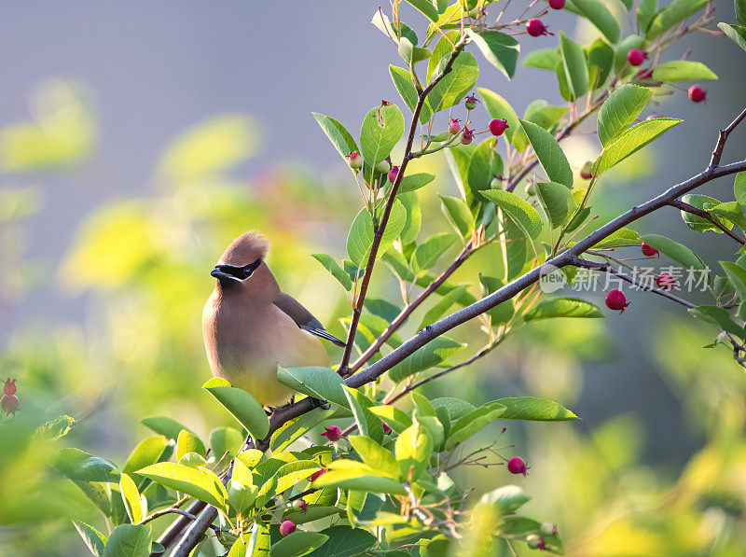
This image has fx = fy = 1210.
The tree branch at pixel (x=387, y=212) is approximately 3 mm in width.
The straight-line distance between the cedar waxwing bird at pixel (x=256, y=324) and the tree branch at pixel (x=387, y=212) is 164 mm.
Measured along its longest side, the green leaf at pixel (x=189, y=481) is about 42 mm.
The cedar waxwing bird is approximately 66 mm in width.
The object referred to as the tree branch at pixel (x=387, y=212) is roughly 187 mm long.
